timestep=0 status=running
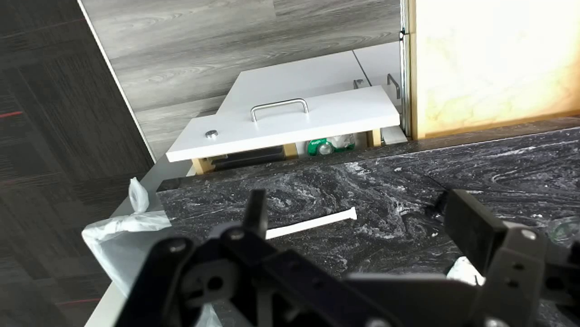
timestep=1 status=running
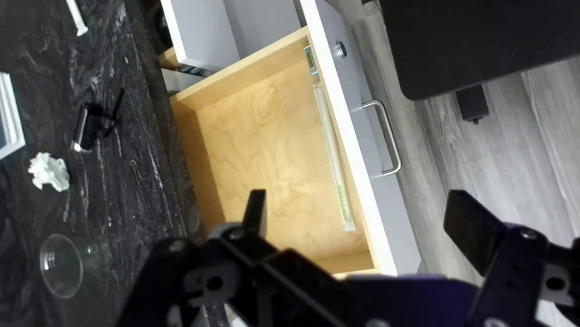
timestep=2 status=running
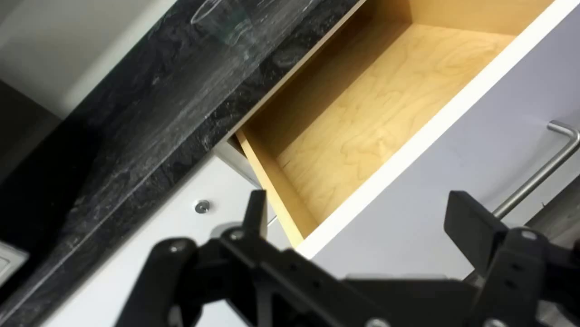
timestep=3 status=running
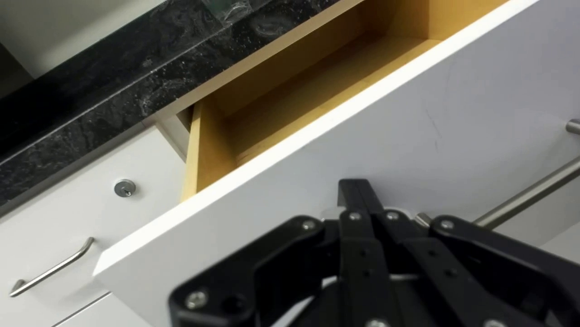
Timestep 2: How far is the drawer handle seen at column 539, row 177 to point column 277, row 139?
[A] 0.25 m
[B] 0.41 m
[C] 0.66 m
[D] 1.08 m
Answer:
[B] 0.41 m
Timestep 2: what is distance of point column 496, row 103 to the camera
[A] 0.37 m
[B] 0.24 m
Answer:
[B] 0.24 m
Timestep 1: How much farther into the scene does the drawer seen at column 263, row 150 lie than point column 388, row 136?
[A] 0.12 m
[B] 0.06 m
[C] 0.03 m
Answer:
[A] 0.12 m
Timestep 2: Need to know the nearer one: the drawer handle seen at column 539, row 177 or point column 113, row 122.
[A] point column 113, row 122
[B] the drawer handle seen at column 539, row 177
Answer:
[B] the drawer handle seen at column 539, row 177
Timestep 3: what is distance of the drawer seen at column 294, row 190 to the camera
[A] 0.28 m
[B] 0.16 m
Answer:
[B] 0.16 m
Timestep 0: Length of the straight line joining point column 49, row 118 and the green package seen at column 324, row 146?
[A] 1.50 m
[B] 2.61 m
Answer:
[A] 1.50 m
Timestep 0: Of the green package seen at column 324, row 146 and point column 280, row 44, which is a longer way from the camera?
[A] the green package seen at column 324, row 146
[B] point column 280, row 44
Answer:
[B] point column 280, row 44
